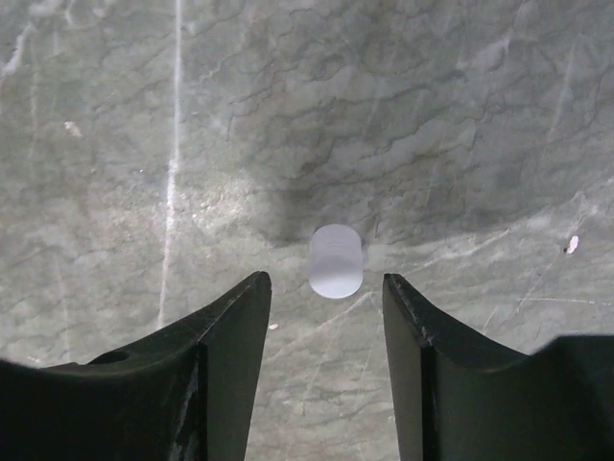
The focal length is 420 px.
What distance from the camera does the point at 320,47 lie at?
0.417 ft

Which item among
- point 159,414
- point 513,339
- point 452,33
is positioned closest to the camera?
point 159,414

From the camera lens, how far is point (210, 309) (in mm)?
109

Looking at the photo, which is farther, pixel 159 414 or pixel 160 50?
pixel 160 50

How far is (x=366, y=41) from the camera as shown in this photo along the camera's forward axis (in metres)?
0.125

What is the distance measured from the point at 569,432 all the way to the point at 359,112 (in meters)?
0.117

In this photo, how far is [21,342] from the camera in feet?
0.661

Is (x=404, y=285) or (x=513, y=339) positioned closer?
(x=404, y=285)

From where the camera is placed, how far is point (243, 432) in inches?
4.50

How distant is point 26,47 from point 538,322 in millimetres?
218

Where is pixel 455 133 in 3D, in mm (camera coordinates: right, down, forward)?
(51, -33, 138)

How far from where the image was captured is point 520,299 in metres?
0.172

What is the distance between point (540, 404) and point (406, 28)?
11.4 centimetres

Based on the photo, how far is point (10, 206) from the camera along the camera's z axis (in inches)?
6.45

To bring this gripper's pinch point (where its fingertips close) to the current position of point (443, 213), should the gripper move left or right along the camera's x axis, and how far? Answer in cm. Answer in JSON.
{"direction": "right", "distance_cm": 4.5}

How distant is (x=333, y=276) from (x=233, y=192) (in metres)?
0.048

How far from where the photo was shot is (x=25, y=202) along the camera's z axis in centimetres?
16.3

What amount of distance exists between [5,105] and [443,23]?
143 millimetres

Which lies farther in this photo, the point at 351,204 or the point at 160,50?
the point at 351,204

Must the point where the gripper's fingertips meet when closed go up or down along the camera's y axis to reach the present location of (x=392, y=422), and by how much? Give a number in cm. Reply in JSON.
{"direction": "down", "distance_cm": 8.4}

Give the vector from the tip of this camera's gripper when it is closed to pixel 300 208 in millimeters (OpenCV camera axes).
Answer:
(-9, -26, 7)

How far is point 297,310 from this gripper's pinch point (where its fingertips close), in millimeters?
38

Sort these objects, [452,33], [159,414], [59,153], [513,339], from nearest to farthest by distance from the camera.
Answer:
[159,414], [452,33], [59,153], [513,339]

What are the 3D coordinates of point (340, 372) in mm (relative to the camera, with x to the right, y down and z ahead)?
(16, 69, 201)

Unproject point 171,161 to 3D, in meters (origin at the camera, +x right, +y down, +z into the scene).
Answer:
(-0.047, -0.024, 0.150)

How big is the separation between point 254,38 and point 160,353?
9.5 cm

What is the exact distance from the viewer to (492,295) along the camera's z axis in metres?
0.172
